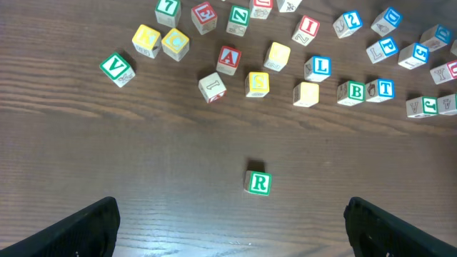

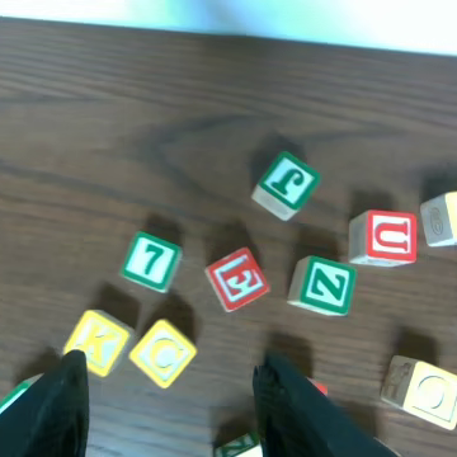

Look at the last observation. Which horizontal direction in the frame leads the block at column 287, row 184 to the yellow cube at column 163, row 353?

left

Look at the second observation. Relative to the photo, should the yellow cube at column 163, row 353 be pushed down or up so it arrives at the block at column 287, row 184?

up

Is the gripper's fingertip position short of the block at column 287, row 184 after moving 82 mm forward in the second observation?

yes

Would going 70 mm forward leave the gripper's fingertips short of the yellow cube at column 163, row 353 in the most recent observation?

yes

